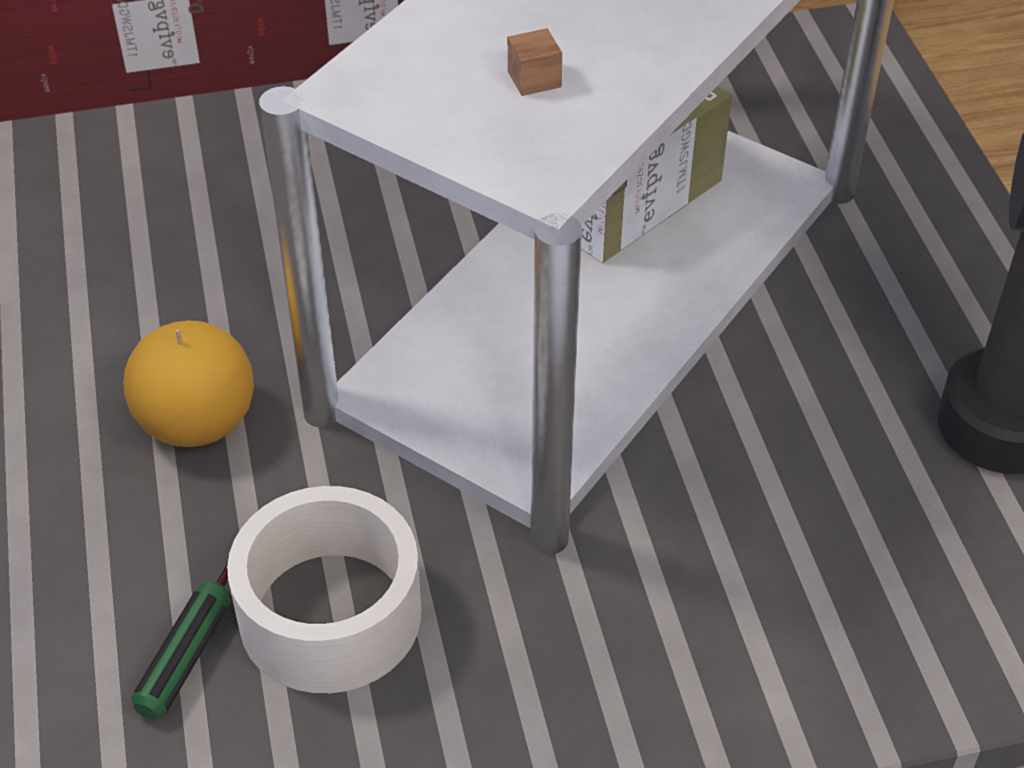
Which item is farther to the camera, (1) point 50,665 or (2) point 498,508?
(2) point 498,508

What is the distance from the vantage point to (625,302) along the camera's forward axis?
100.5 cm

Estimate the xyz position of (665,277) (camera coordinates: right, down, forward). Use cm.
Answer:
(9.4, -6.5, 101.9)

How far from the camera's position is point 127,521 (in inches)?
35.86

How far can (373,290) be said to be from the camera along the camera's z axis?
1.03m

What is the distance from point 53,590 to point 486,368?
0.889 ft

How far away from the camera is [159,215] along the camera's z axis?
107.5cm

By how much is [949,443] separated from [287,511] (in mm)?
373

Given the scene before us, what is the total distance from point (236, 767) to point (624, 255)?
0.40 metres

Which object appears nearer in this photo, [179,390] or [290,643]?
[290,643]

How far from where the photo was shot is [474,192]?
29.58 inches

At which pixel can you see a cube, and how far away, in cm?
(534, 62), 78.3 cm

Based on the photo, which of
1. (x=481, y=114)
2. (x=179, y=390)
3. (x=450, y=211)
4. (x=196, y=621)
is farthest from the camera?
(x=450, y=211)

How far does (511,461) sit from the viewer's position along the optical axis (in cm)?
92.3

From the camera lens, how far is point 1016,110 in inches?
94.99

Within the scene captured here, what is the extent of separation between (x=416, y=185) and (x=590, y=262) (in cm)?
14.1

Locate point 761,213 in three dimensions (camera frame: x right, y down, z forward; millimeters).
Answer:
(158, -108, 1058)

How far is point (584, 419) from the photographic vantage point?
0.94 m
